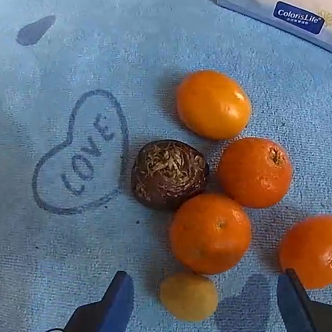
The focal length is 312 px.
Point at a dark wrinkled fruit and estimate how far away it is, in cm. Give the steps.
Position in the image: (168, 174)
Edges: (133, 166), (205, 185)
Span in the image = √((205 - 133)² + (185 - 166)²) = 74 px
Real span ≈ 3.8 cm
Depth = focal length · real span / span in the image = 312 · 3.8 / 74 = 16.0 cm
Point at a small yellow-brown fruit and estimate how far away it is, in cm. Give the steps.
Position in the image: (188, 296)
Edges: (158, 297), (218, 297)
Span in the image = 218 - 158 = 60 px
Real span ≈ 2.9 cm
Depth = focal length · real span / span in the image = 312 · 2.9 / 60 = 15.1 cm
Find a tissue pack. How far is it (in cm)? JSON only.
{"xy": [301, 0], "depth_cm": 18.3}
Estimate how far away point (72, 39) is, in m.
0.194
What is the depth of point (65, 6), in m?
0.204
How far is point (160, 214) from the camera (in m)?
0.168
